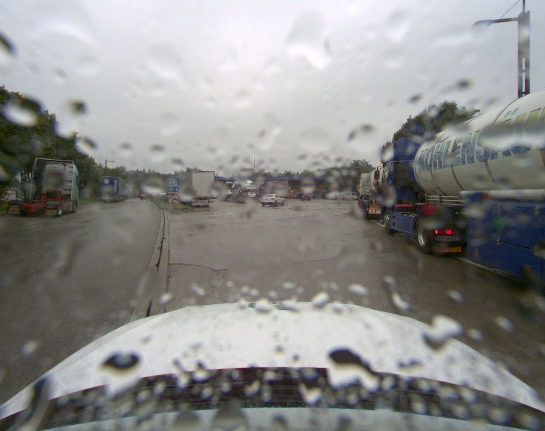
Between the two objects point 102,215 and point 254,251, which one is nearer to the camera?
point 254,251

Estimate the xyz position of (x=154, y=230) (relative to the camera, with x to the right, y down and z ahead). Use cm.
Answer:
(-483, 59, 1165)

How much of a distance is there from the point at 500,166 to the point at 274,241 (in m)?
5.97

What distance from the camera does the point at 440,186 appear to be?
7376mm

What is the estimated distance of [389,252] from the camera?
760 centimetres

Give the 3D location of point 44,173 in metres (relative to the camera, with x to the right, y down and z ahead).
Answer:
(-16.55, -3.00, 20.19)

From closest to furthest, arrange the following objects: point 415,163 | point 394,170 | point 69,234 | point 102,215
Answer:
point 415,163, point 394,170, point 69,234, point 102,215

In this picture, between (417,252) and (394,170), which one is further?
(394,170)

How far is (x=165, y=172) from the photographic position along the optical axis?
32608mm

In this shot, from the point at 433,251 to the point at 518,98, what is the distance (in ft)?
11.8

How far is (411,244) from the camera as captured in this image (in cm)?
722

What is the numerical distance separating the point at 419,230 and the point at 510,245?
2746mm

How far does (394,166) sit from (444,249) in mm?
4202

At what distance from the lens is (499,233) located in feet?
15.6

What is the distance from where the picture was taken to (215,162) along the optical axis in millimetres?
31456

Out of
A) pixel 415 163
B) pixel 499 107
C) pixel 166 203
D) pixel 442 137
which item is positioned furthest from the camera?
pixel 166 203

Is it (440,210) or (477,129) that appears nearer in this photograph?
(477,129)

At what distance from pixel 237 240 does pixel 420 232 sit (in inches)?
208

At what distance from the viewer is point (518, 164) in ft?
14.7

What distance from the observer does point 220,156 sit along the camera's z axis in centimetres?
3139

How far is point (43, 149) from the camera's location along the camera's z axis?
2279 cm

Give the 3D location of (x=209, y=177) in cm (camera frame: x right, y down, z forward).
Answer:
(-711, -417, 3145)

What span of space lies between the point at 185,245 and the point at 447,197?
23.8ft
